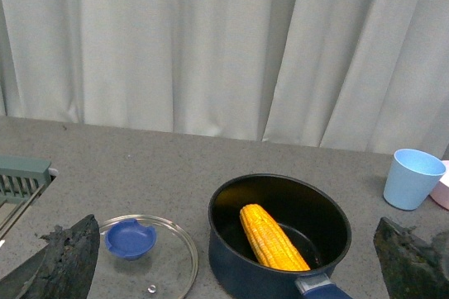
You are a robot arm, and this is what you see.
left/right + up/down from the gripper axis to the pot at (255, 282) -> right 44 millimeters, down 214 millimeters
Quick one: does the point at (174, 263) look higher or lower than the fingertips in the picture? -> lower
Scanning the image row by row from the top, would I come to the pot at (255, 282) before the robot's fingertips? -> no
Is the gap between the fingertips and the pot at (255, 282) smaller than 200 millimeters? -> no
